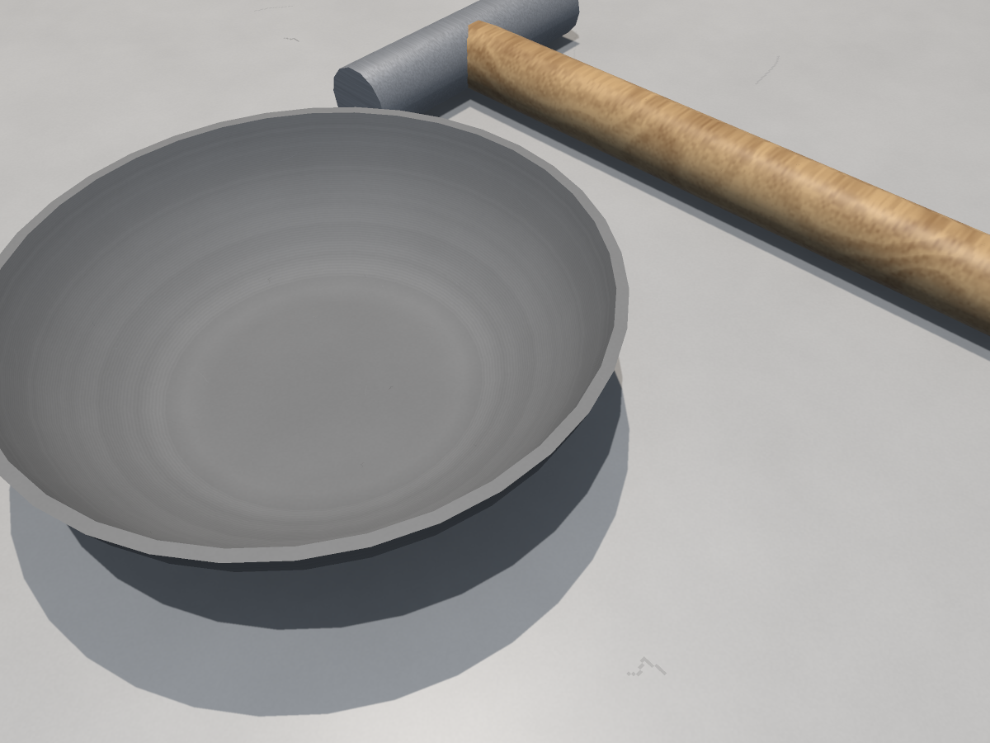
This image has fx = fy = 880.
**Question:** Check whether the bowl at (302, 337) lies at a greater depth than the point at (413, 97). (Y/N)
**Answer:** N.

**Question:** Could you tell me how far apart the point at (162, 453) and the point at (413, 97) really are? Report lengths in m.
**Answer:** 0.162 metres.

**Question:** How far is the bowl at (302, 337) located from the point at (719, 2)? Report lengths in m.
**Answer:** 0.268 metres.

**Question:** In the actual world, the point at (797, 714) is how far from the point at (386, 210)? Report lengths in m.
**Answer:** 0.175 metres.

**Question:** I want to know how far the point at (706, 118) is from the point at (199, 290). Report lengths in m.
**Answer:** 0.168 metres.

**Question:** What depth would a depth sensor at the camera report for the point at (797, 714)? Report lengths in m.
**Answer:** 0.179 metres.

